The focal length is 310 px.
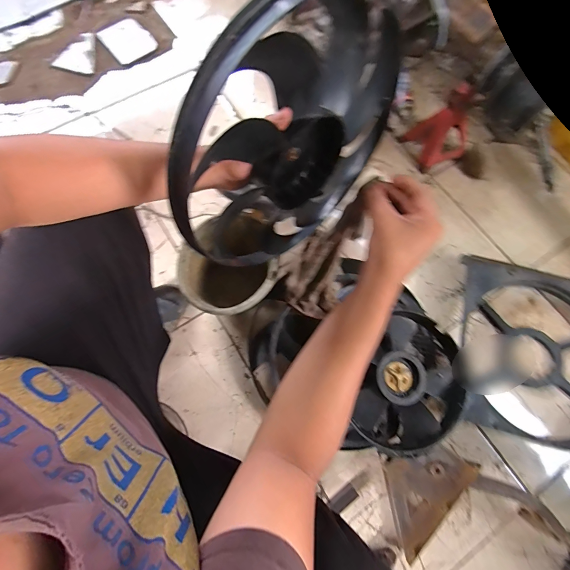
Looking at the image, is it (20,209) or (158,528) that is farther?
(20,209)

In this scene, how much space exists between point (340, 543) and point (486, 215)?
38.51 inches

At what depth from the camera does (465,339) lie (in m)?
0.807

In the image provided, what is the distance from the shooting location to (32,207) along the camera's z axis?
0.328 m

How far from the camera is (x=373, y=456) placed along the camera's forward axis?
0.740 meters

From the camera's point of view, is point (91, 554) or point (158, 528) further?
point (158, 528)

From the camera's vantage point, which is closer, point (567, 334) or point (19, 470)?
point (19, 470)

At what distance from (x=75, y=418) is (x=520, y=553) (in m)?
0.947

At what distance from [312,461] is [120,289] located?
1.230ft

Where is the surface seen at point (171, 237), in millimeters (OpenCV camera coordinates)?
(-337, -141, 921)

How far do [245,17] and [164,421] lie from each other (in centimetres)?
53.0

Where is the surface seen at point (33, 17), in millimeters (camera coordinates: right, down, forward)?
(-888, -944, 1095)

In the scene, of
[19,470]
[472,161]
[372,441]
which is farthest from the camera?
[472,161]

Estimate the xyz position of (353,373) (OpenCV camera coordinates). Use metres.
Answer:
(0.081, 0.105, 0.368)

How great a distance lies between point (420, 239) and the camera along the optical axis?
1.181 ft

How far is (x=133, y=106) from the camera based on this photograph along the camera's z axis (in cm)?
109.6

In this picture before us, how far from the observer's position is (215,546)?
0.277 metres

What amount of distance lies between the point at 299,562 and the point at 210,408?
53.5cm

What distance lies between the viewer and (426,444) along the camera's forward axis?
65.9cm

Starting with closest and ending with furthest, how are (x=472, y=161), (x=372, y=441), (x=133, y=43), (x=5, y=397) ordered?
(x=5, y=397) < (x=372, y=441) < (x=472, y=161) < (x=133, y=43)

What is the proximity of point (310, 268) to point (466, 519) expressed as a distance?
674mm

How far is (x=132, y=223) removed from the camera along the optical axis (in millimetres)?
469

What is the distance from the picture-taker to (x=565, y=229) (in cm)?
90.7
